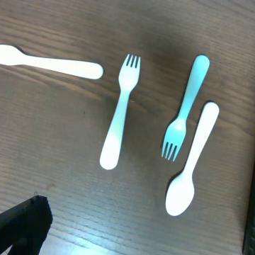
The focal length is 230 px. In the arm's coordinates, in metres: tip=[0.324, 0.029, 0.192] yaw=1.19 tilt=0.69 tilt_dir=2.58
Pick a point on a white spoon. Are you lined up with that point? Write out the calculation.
White spoon: at (192, 159)
Going straight down, the gripper lands at: (130, 188)
Offset right in the picture ≈ 0.081 m
Offset up in the picture ≈ 0.038 m
Picture right, in the arm's axes = (cos(yaw), sin(yaw)) = (cos(1.19), sin(1.19)) = (0.372, 0.928)
Picture up, in the arm's axes = (-sin(yaw), cos(yaw)) = (-0.928, 0.372)
Move = offset right × picture right + offset up × picture up = 0.081 × (0.372, 0.928) + 0.038 × (-0.928, 0.372) = (-0.005, 0.089) m
New position = tip + move = (0.324, 0.029) + (-0.005, 0.089) = (0.319, 0.118) m
Length of the move = √((-0.005)² + 0.089²) = 0.089 m
Lined up (within 0.02 m)? 0.089 ≥ 0.02, so no
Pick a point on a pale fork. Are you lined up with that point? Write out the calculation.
Pale fork: at (120, 113)
Going straight down, the gripper lands at: (130, 188)
Offset right in the picture ≈ -0.017 m
Offset up in the picture ≈ 0.096 m
Picture right, in the arm's axes = (cos(yaw), sin(yaw)) = (cos(1.19), sin(1.19)) = (0.372, 0.928)
Picture up, in the arm's axes = (-sin(yaw), cos(yaw)) = (-0.928, 0.372)
Move = offset right × picture right + offset up × picture up = -0.017 × (0.372, 0.928) + 0.096 × (-0.928, 0.372) = (-0.095, 0.020) m
New position = tip + move = (0.324, 0.029) + (-0.095, 0.020) = (0.229, 0.049) m
Length of the move = √((-0.095)² + 0.020²) = 0.097 m
Lined up (within 0.02 m)? 0.097 ≥ 0.02, so no
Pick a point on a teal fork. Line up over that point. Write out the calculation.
Teal fork: at (185, 106)
Going straight down, the gripper lands at: (130, 188)
Offset right in the picture ≈ 0.071 m
Offset up in the picture ≈ 0.109 m
Picture right, in the arm's axes = (cos(yaw), sin(yaw)) = (cos(1.19), sin(1.19)) = (0.372, 0.928)
Picture up, in the arm's axes = (-sin(yaw), cos(yaw)) = (-0.928, 0.372)
Move = offset right × picture right + offset up × picture up = 0.071 × (0.372, 0.928) + 0.109 × (-0.928, 0.372) = (-0.075, 0.106) m
New position = tip + move = (0.324, 0.029) + (-0.075, 0.106) = (0.249, 0.135) m
Length of the move = √((-0.075)² + 0.106²) = 0.130 m
Lined up before the move (within 0.02 m)? 0.130 ≥ 0.02, so no
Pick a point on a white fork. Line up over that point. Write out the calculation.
White fork: at (40, 60)
Going straight down, the gripper lands at: (130, 188)
Offset right in the picture ≈ -0.126 m
Offset up in the picture ≈ 0.164 m
Picture right, in the arm's axes = (cos(yaw), sin(yaw)) = (cos(1.19), sin(1.19)) = (0.372, 0.928)
Picture up, in the arm's axes = (-sin(yaw), cos(yaw)) = (-0.928, 0.372)
Move = offset right × picture right + offset up × picture up = -0.126 × (0.372, 0.928) + 0.164 × (-0.928, 0.372) = (-0.199, -0.056) m
New position = tip + move = (0.324, 0.029) + (-0.199, -0.056) = (0.125, -0.027) m
Length of the move = √((-0.199)² + (-0.056)²) = 0.207 m
Lined up before the move (within 0.02 m)? 0.207 ≥ 0.02, so no
